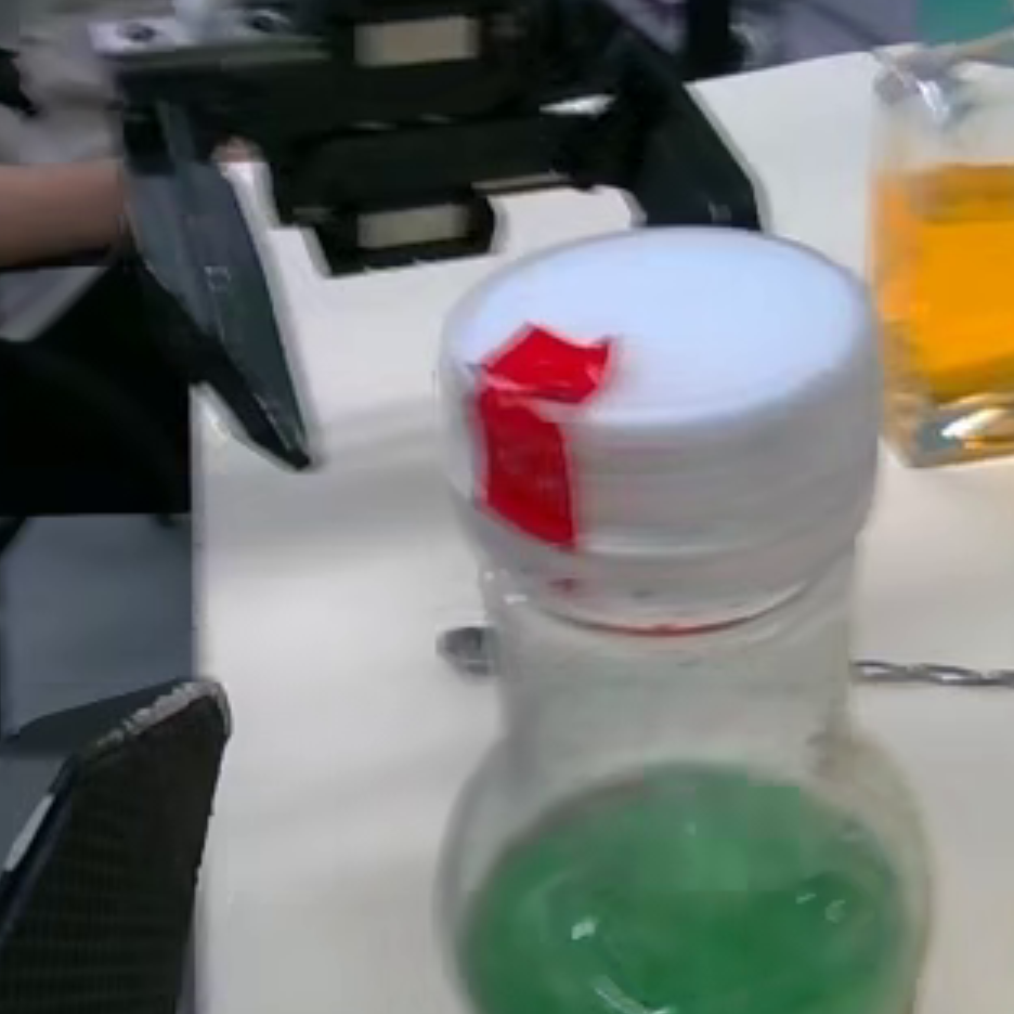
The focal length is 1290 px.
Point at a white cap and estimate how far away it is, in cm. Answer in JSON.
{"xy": [723, 443], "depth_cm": 9.7}
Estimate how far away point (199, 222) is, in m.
0.190
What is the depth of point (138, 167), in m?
0.198
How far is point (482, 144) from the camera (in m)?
0.229
